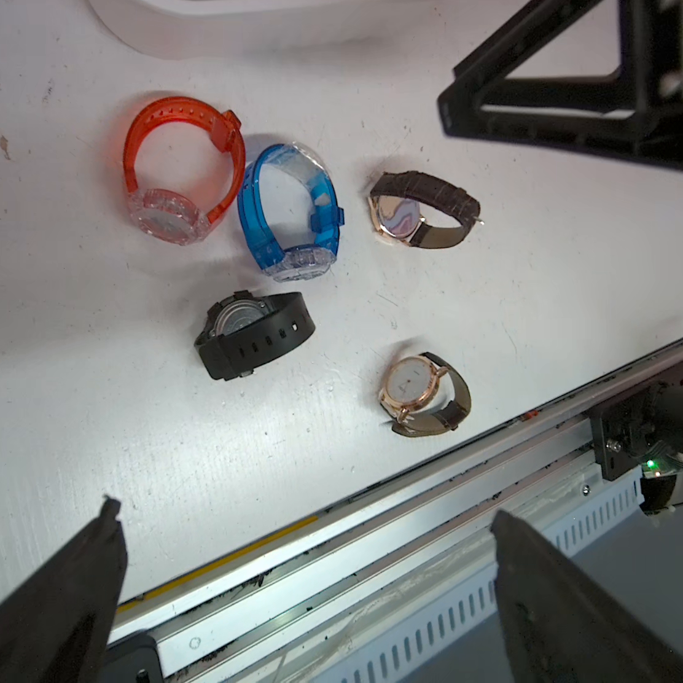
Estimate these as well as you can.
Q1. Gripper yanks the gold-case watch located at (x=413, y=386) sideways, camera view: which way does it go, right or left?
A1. left

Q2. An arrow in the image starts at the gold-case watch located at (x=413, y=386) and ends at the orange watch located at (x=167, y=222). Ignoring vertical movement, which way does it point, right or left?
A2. left

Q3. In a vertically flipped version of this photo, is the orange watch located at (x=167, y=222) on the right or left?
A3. left

